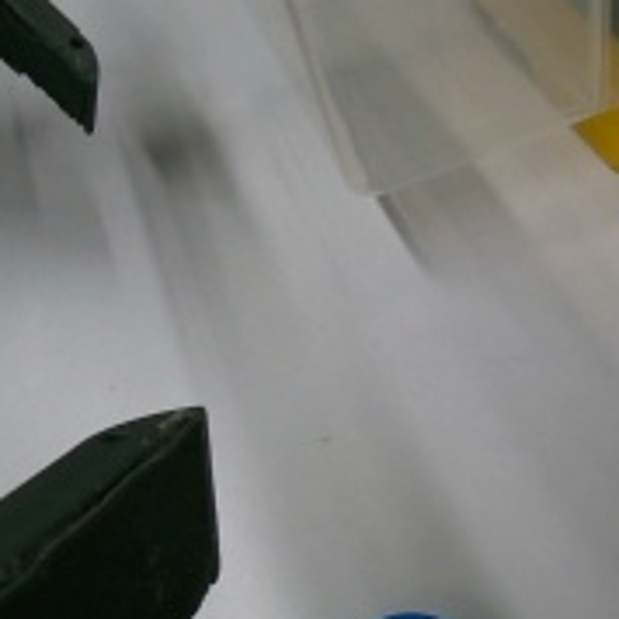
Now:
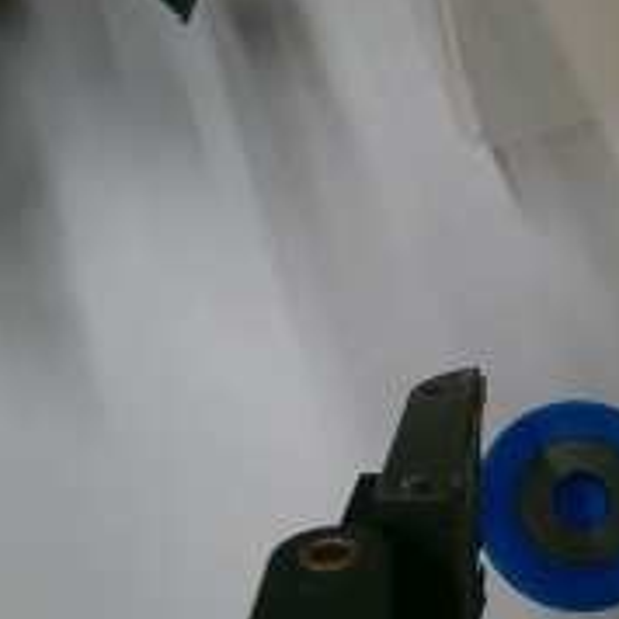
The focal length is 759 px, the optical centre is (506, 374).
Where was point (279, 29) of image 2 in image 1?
[193, 158]
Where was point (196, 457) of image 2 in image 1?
hidden
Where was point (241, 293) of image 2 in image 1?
[139, 375]
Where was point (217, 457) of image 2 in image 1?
hidden
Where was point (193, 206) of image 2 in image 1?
[96, 305]
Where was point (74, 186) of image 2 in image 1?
out of view
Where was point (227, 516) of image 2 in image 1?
hidden
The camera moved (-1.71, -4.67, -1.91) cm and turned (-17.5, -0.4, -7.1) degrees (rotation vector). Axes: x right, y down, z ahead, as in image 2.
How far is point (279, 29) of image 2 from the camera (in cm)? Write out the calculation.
In image 1: (193, 158)
Lens distortion: small
Without the rotation = (193, 158) rotated by (17.5, 0.4, 7.1) degrees = (199, -171)
Shift in y = -171 - 29 = -200 px
Pixels from centre = -171 - 374 = -545 px
Depth = (focal length · move down - pixels from centre · move ahead) / shift = (759 · (-4.67) - (-545) · (-1.91)) / (-200) = (-3544.53 - 1040.95) / (-200) = -4585.48 / (-200) = 22.9 cm
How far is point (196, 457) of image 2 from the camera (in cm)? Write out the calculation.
In image 1: hidden, so can't triangulate
Depth ≈ 18.3 cm
